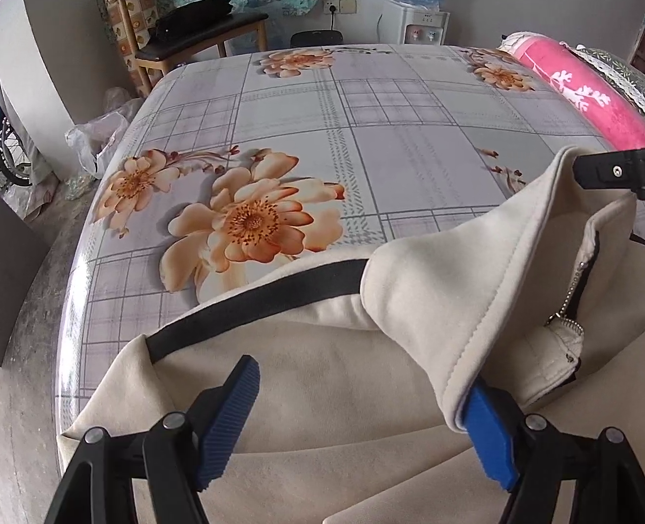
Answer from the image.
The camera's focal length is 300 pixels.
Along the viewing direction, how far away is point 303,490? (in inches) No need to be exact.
Maybe 4 inches.
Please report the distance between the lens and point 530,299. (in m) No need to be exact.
Maybe 0.11 metres.
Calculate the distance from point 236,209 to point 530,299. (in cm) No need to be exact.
I get 18 centimetres.
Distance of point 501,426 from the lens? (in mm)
I'd say 63 millimetres.
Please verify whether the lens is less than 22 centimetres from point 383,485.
Yes
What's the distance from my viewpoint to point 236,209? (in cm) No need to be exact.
Roughly 19 centimetres.
